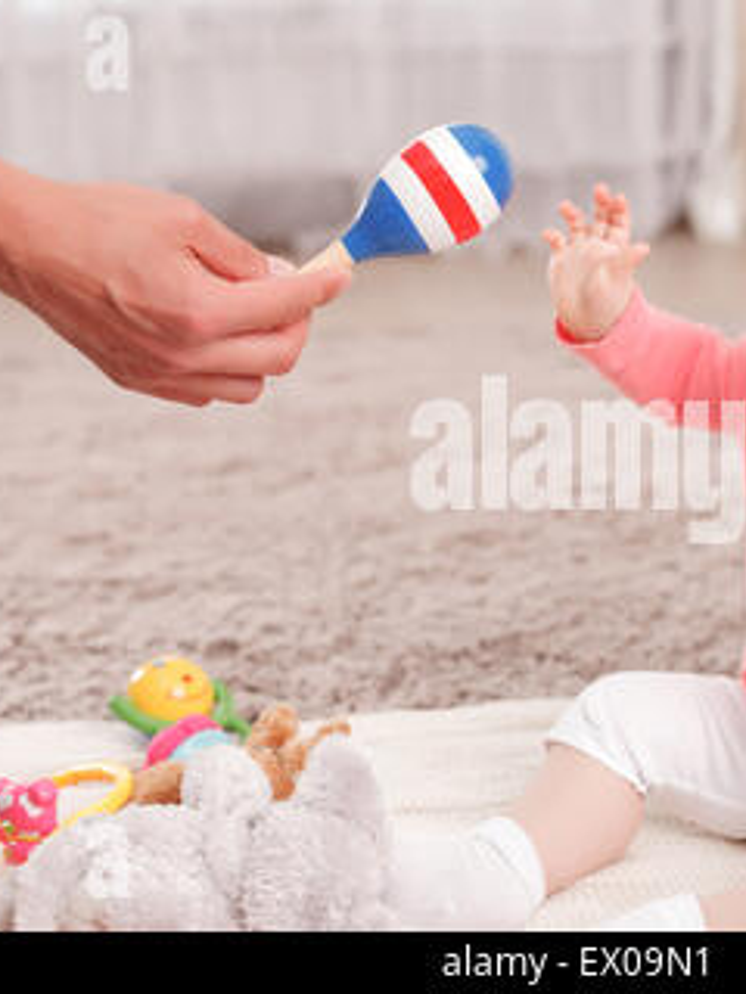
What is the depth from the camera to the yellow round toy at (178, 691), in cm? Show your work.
Opposite edges: (109, 704), (234, 701)
Actual size across the view ≈ 8.1 cm
Size in the image = √((234 - 109)² + (704 - 701)²) = 125 px
Focal length ≈ 1740 px
Distance from the camera = focal length · actual size / size in the image = 1740 · 8.1 / 125 = 112.8 cm
